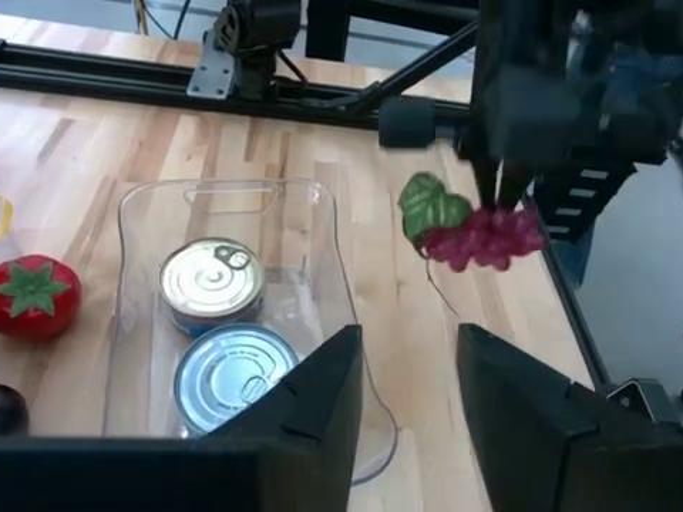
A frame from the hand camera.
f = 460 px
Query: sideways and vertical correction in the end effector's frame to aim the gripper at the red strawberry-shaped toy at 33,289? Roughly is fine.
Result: 10 inches to the left, 3 inches down.
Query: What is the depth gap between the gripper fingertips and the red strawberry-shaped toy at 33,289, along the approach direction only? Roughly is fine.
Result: 9 inches.
